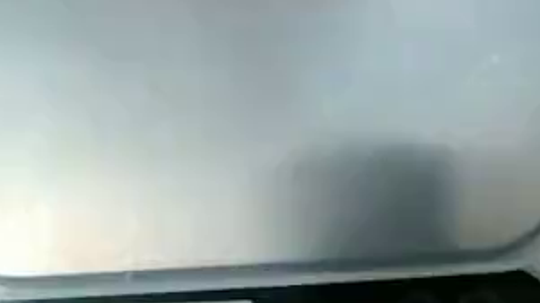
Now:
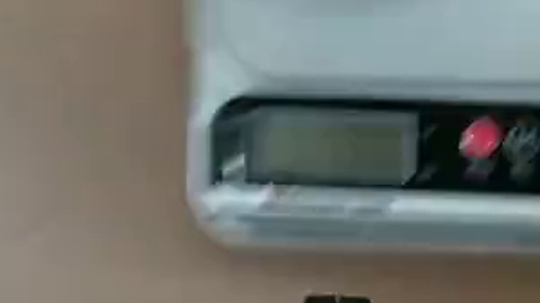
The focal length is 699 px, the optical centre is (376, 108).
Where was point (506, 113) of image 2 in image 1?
[387, 293]
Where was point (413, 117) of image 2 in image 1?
[250, 300]
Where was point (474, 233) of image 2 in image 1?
out of view
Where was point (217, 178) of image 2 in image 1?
out of view
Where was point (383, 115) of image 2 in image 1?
[205, 300]
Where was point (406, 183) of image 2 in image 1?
out of view
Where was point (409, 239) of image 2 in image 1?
out of view
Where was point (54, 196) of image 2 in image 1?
out of view
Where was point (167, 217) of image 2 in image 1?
out of view
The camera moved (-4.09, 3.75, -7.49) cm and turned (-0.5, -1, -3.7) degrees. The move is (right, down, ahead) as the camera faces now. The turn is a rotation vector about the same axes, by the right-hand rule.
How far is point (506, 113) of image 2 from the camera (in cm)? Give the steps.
Match in image 1: (387, 293)
Lens distortion: small
Without the rotation = (387, 293) rotated by (0.5, 1, 3.7) degrees = (387, 287)
Disparity in y = 287 − 113 = 174 px
Pixels from centre = 287 − 108 = 179 px
Depth = (focal length × move down − pixels from centre × move ahead) / disparity = (699 × 3.75 − 179 × (-7.49)) / 174 = (2621.25 − (-1340.71)) / 174 = 3961.96 / 174 = 22.8 cm
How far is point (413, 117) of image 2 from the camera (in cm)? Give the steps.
Match in image 1: (250, 300)
Lens distortion: small
Without the rotation = (250, 300) rotated by (0.5, 1, 3.7) degrees = (251, 285)
Disparity in y = 285 − 117 = 168 px
Pixels from centre = 285 − 108 = 177 px
Depth = (focal length × move down − pixels from centre × move ahead) / disparity = (699 × 3.75 − 177 × (-7.49)) / 168 = (2621.25 − (-1325.73)) / 168 = 3946.98 / 168 = 23.5 cm
